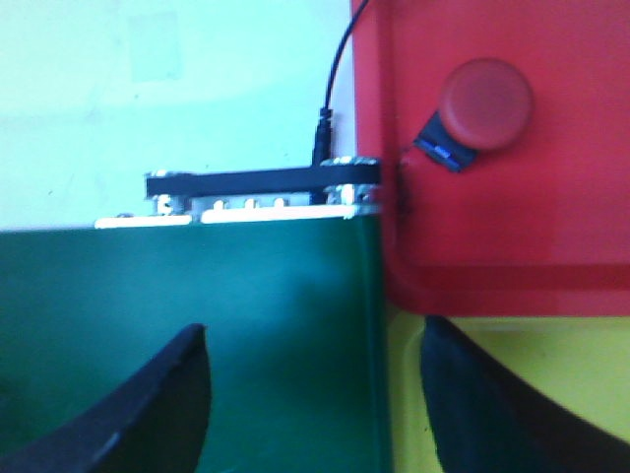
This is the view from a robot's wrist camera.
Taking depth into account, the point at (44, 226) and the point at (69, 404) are 0.12 m apart.
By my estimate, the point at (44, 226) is 0.29 m from the camera.
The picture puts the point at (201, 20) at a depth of 0.29 m.
